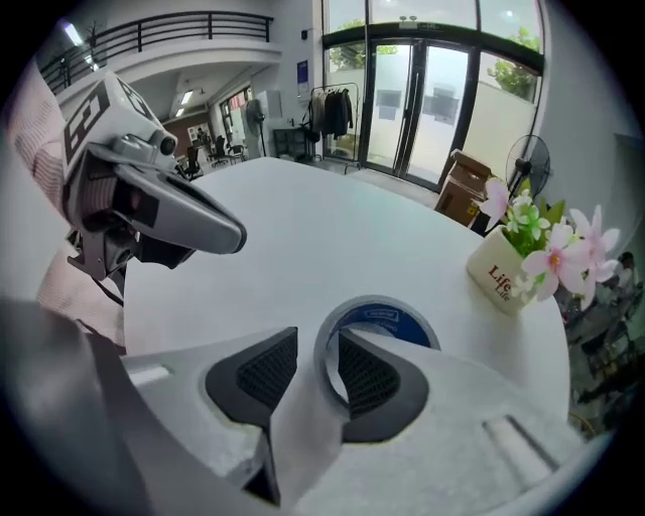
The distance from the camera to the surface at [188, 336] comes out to one hundred forty millimetres.
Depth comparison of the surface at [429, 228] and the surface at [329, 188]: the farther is the surface at [329, 188].
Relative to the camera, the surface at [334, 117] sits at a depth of one thousand nine hundred eighty-five millimetres.
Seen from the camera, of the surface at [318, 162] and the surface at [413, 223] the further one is the surface at [318, 162].
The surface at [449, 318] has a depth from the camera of one hundred fifty-one millimetres.
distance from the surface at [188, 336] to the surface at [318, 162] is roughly three thousand four hundred ninety-four millimetres
